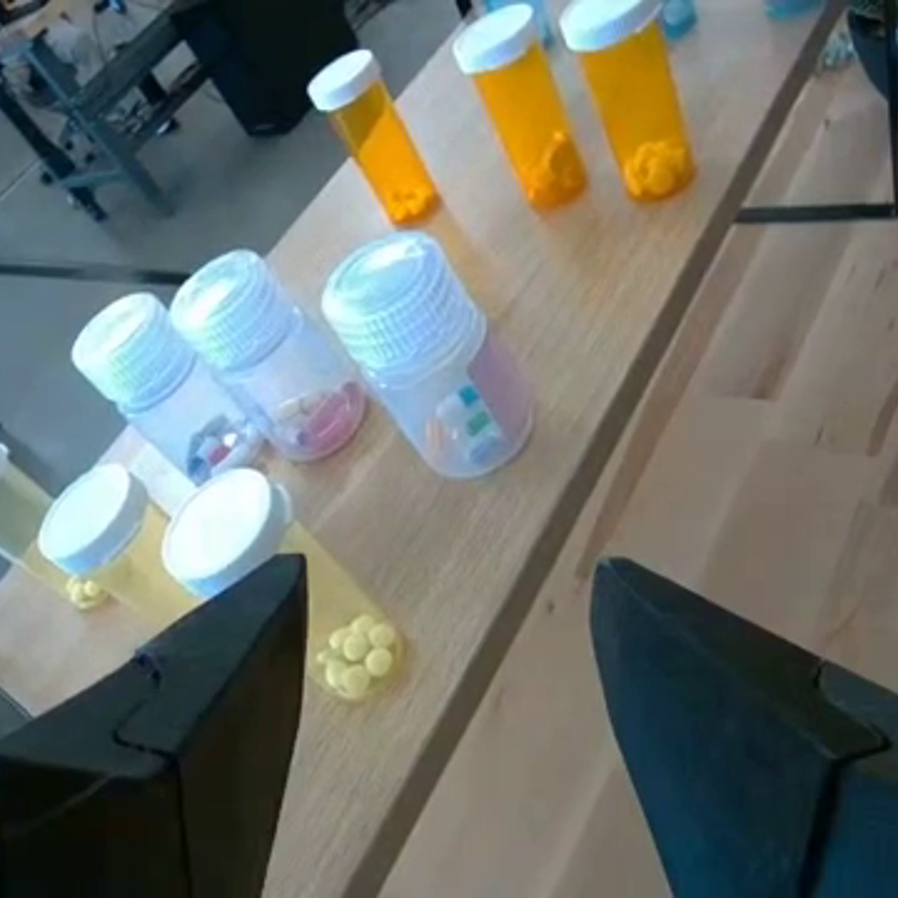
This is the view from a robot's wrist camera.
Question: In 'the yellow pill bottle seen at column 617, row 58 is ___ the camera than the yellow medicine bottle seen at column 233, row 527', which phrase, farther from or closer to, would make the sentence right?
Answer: farther from

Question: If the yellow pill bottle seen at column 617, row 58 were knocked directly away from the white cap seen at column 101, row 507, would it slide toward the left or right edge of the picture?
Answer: right

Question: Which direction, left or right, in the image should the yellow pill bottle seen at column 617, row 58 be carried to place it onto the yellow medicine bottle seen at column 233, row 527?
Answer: left

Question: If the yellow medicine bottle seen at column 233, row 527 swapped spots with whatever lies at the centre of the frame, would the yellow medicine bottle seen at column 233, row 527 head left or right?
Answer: right

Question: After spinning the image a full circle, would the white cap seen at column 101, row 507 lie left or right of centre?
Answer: left

